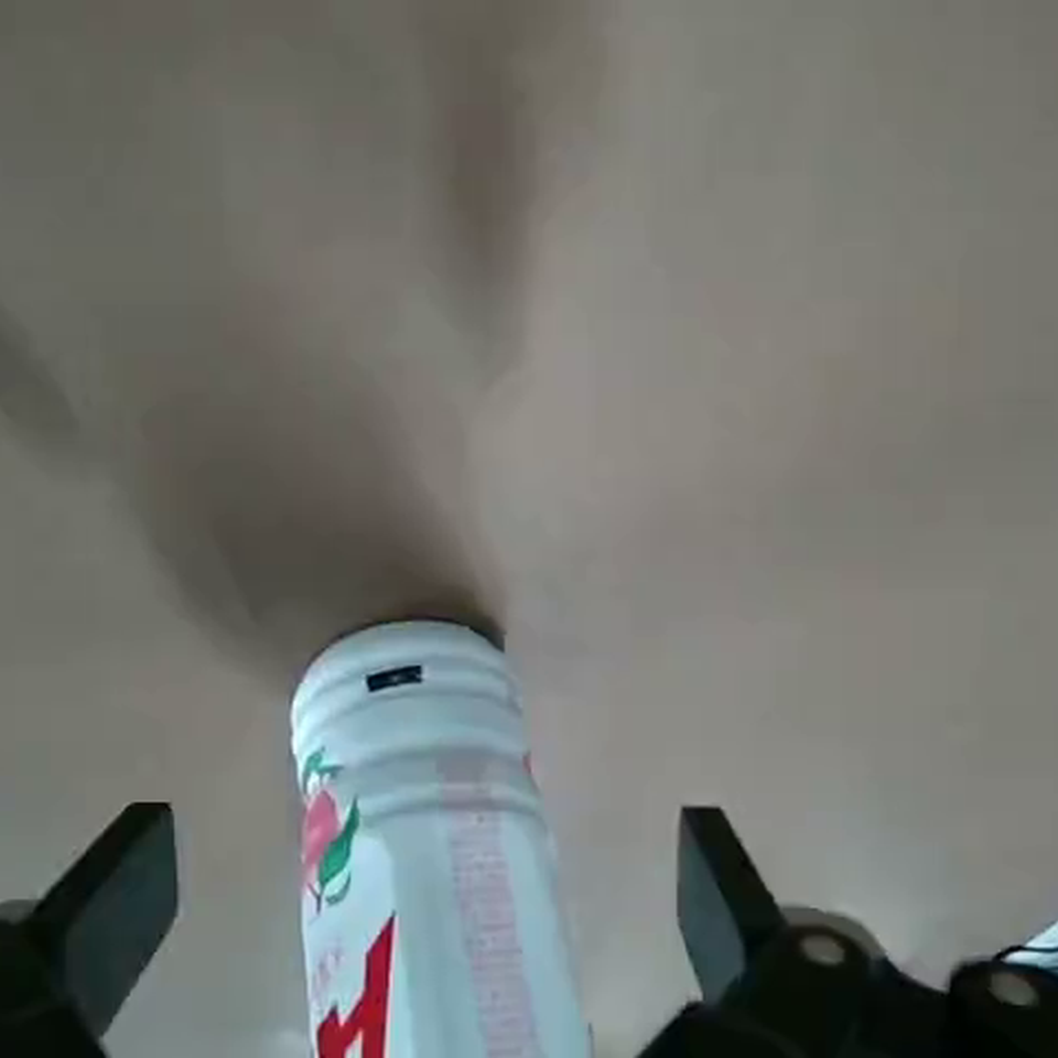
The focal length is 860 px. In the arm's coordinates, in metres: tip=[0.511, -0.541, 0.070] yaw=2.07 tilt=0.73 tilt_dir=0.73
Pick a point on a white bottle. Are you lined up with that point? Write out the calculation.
White bottle: pixel (433, 884)
Where the gripper would land if it went straight down: (384, 526)
Gap right in the picture ≈ -0.002 m
Gap up in the picture ≈ -0.037 m
Picture right, in the arm's axes = (cos(yaw), sin(yaw)) = (cos(2.07), sin(2.07)) = (-0.479, 0.878)
Picture up, in the arm's axes = (-sin(yaw), cos(yaw)) = (-0.878, -0.479)
Move = gap right × picture right + gap up × picture up = -0.002 × (-0.479, 0.878) + (-0.037) × (-0.878, -0.479) = (0.033, 0.016) m
Goal = tip + move = (0.511, -0.541) + (0.033, 0.016) = (0.544, -0.525) m
Length of the move = √(0.033² + 0.016²) = 0.037 m
Lined up (within 0.02 m)? 0.037 ≥ 0.02, so no
